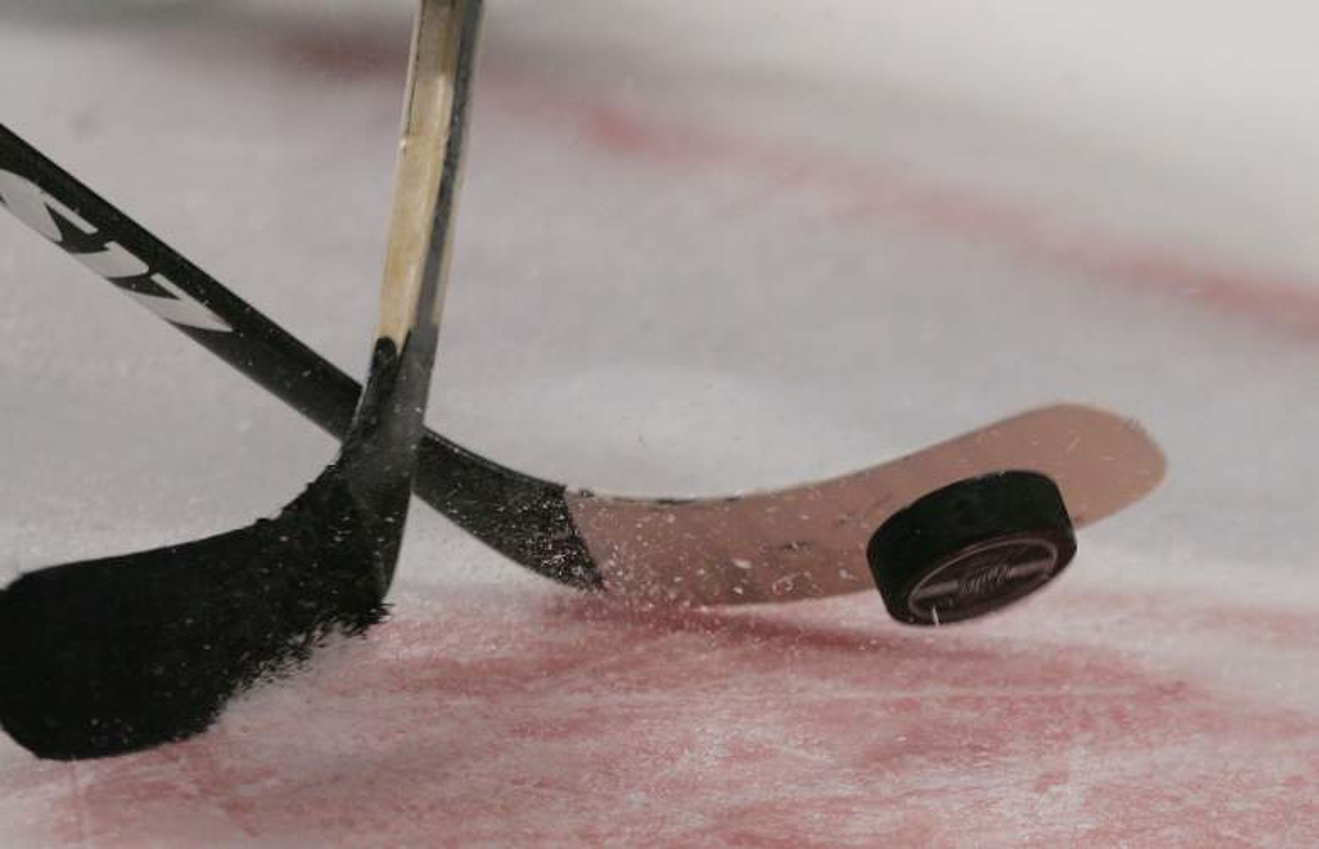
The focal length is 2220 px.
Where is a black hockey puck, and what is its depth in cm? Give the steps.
Position in the image: (971, 548)
Opposite edges: (876, 584), (1066, 511)
Apparent span = √((1066 − 876)² + (584 − 511)²) = 204 px
True span ≈ 7.6 cm
Depth = focal length × true span / apparent span = 2220 × 7.6 / 204 = 82.7 cm
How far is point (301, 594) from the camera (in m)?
0.748
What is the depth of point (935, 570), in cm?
82.5
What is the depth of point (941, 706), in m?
0.821
